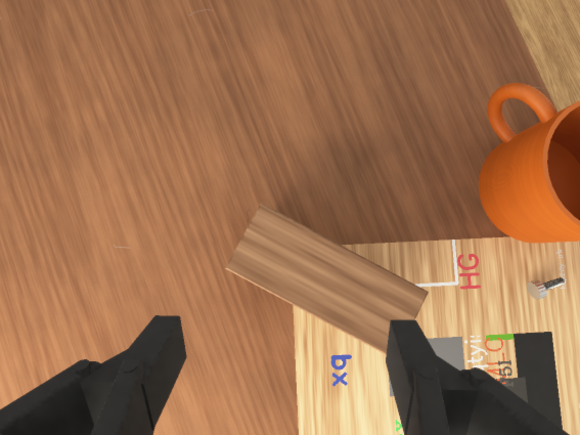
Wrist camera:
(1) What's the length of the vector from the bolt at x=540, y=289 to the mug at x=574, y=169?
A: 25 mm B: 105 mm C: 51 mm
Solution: B
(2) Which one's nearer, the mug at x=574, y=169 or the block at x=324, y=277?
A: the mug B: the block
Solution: B
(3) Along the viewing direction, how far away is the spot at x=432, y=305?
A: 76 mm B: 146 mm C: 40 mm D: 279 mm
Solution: D
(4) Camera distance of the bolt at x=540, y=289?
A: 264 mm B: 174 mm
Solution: A
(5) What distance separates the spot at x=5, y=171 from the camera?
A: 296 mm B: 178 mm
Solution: A
